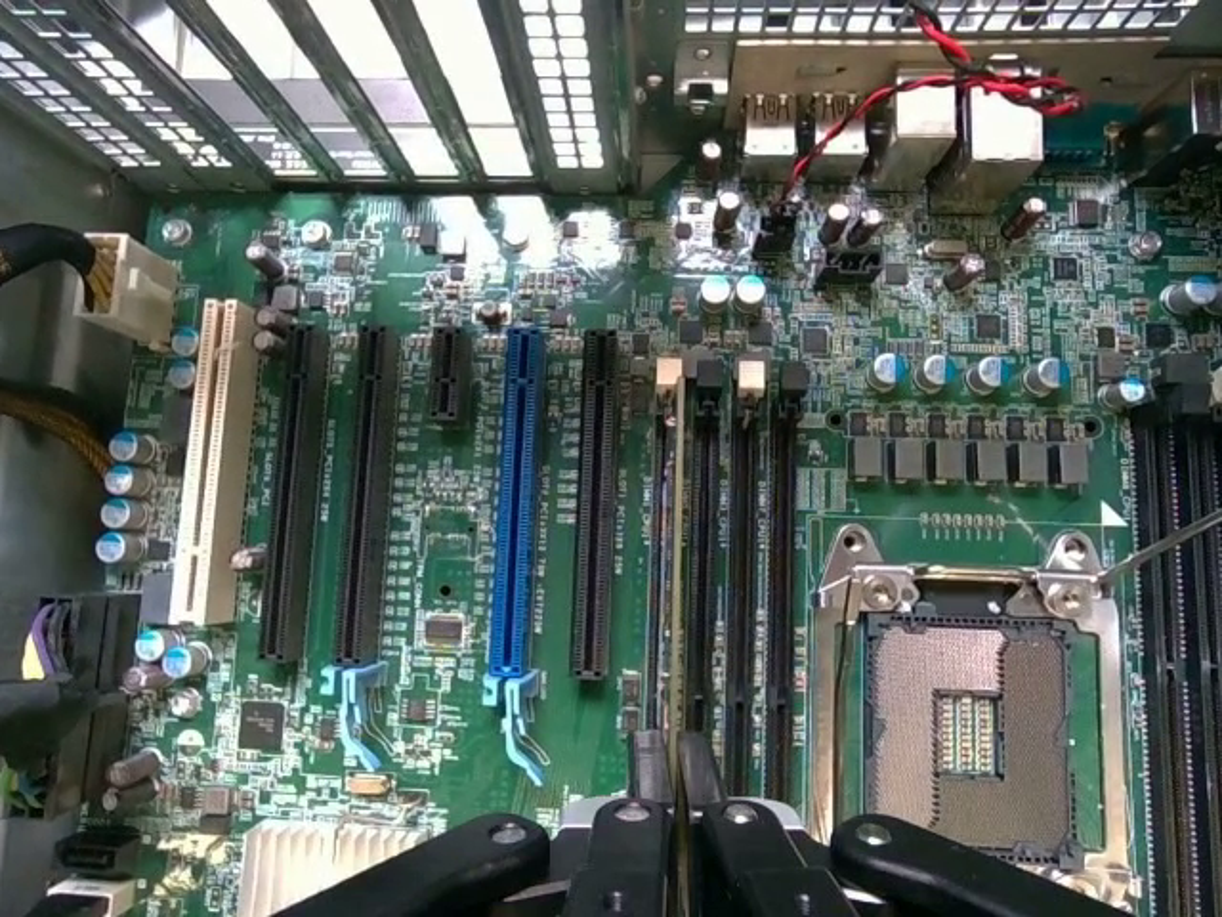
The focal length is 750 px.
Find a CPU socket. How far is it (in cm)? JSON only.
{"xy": [986, 717], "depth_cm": 18.8}
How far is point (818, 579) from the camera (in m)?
0.196
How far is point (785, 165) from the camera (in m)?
0.201
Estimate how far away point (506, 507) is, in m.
0.197
